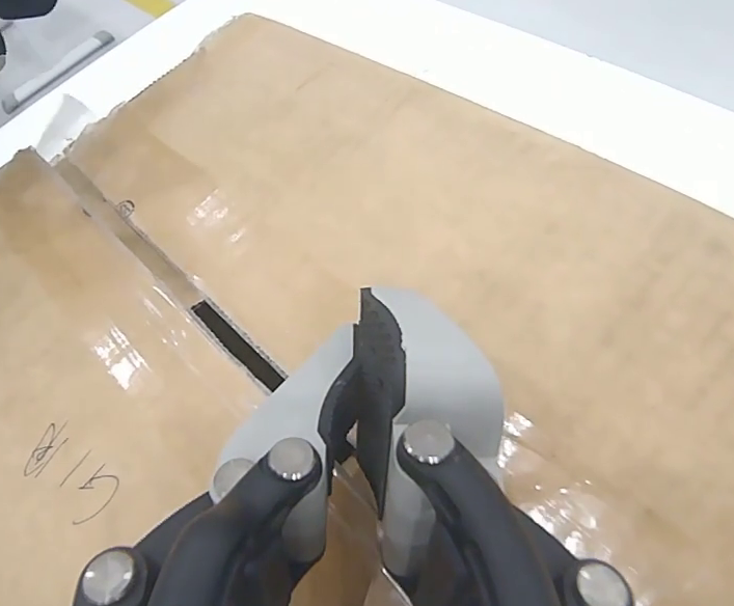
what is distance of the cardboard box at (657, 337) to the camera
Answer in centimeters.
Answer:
12.3
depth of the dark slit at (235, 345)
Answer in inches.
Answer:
5.9
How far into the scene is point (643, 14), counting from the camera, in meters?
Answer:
1.398
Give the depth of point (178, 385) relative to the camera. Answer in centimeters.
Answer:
14.4
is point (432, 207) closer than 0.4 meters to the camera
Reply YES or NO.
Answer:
YES
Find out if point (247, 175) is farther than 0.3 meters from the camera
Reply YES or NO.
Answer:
NO
